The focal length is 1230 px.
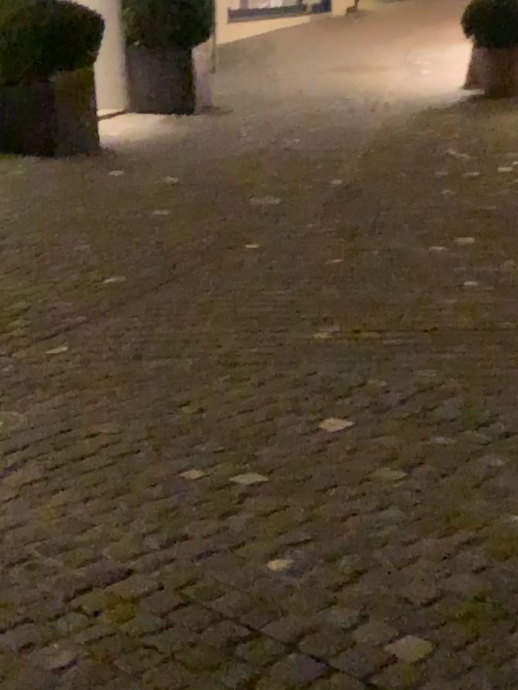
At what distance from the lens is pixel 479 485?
339cm

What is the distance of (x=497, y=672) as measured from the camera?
97.0 inches

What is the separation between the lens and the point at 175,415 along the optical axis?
402 centimetres

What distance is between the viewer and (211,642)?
8.58 feet

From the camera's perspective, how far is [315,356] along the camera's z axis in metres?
4.58

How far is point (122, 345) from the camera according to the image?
479 cm

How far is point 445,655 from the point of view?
8.32 ft

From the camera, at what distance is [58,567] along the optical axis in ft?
9.79

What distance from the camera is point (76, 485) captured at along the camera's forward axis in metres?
3.48
